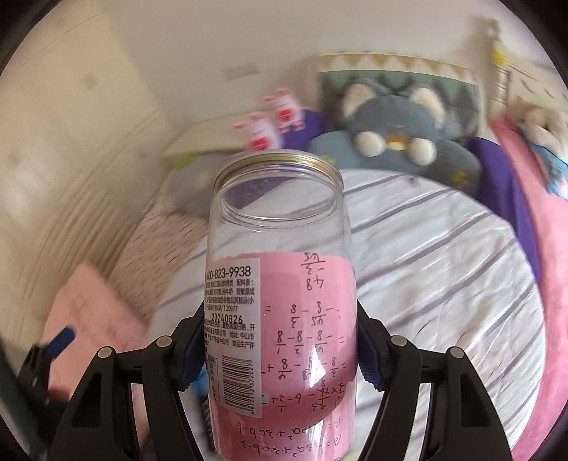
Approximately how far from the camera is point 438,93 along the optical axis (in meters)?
0.48

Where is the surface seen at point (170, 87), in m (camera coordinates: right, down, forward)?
(-0.834, -1.185, 1.201)

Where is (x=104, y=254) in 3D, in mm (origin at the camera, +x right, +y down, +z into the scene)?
(-1404, 96, 1337)

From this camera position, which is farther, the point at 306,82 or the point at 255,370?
the point at 306,82

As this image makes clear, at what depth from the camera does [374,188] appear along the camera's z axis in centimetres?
28.5

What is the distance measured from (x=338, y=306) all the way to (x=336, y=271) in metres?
0.01

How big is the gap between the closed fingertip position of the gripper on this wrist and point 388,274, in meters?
0.14

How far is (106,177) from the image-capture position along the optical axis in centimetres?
122.3

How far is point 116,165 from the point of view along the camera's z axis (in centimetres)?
127.7

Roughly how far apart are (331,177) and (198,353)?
0.10m

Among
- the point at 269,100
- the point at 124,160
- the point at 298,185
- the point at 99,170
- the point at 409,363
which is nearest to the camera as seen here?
the point at 409,363

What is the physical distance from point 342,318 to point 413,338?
0.16 m

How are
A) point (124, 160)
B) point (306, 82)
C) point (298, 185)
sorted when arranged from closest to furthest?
point (298, 185) < point (306, 82) < point (124, 160)

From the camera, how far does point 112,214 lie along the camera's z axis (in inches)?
53.00

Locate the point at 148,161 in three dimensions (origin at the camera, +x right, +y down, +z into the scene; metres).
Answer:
(-1.106, -0.677, 1.514)

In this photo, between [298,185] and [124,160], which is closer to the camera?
[298,185]

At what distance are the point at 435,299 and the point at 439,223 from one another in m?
0.10

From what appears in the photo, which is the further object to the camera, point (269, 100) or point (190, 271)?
point (269, 100)

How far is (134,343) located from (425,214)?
828 millimetres

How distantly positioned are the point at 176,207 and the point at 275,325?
3.933 feet

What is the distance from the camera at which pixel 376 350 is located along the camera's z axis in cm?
7.0

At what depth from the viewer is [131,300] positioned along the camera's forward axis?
2.938 ft

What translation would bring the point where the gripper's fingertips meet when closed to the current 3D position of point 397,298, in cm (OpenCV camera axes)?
(12.1, 2.2, 6.8)

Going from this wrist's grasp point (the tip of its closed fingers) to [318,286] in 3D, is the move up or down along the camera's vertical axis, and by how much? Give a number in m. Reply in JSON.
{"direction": "up", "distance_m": 0.022}

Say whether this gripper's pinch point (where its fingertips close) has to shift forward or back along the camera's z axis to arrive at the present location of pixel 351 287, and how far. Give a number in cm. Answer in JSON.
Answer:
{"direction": "back", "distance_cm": 4.6}

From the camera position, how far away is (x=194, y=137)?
1.28 metres

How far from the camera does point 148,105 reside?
1.33 m
